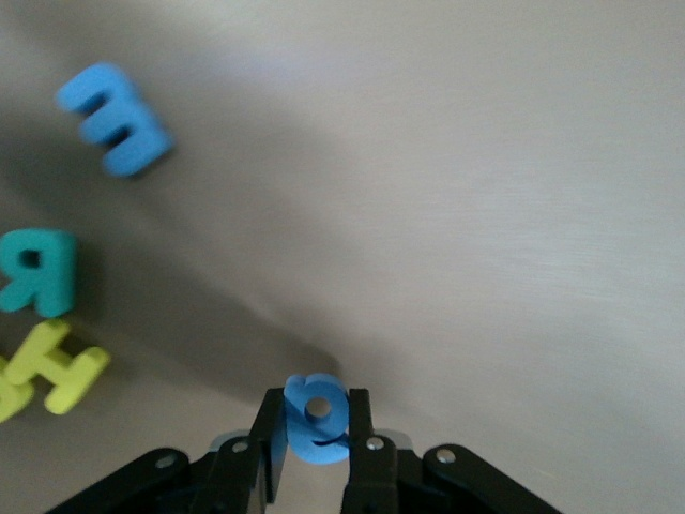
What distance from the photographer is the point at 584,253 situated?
0.535 feet

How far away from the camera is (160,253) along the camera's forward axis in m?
0.167

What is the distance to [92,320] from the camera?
17.3 centimetres

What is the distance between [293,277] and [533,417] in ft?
0.387

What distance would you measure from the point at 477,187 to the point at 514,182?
14 millimetres

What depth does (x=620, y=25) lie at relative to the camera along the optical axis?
0.149 meters

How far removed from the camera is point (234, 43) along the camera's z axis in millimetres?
153

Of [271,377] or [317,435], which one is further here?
[271,377]

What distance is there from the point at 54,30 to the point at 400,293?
165mm

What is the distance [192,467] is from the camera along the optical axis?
114 mm

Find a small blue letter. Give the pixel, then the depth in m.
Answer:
(318, 421), 0.151 m

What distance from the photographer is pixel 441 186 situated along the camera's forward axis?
0.160 metres

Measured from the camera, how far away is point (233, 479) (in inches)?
3.84

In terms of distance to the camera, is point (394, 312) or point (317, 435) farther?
point (394, 312)

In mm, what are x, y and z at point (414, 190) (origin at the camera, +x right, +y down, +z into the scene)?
(27, -27, 160)

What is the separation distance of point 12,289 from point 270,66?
13.5 cm

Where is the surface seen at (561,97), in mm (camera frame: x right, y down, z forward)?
(81, -60, 153)
